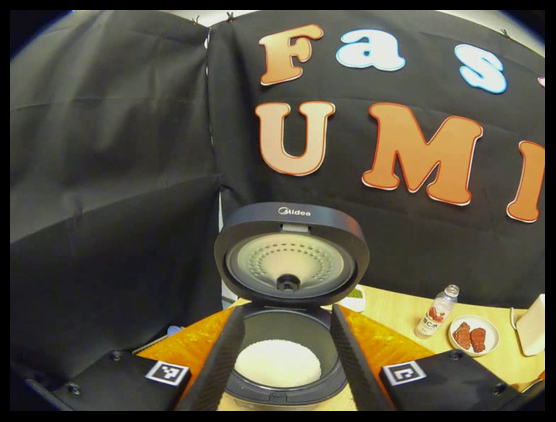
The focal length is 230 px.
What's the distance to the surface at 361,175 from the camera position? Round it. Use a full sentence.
Seen from the camera, the surface at 361,175 lies at a depth of 69 cm.
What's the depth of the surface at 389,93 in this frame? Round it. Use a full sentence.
As far as I can tell, the surface at 389,93 is 55 cm from the camera.
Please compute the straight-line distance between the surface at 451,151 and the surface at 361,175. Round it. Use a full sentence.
Measured point to point, the surface at 451,151 and the surface at 361,175 are 31 cm apart.
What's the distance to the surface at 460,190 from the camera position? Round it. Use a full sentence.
The surface at 460,190 is at a depth of 51 cm.
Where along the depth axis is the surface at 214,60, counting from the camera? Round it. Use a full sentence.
The camera sees the surface at 214,60 at a depth of 85 cm.
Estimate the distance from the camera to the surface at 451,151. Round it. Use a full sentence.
The estimated depth of the surface at 451,151 from the camera is 49 cm.
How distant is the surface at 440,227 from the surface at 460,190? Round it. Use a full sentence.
From the surface at 460,190 to the surface at 440,227 it is 15 cm.
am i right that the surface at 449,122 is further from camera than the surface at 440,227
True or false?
False
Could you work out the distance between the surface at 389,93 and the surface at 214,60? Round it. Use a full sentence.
Going straight from the surface at 389,93 to the surface at 214,60 covers 83 cm.
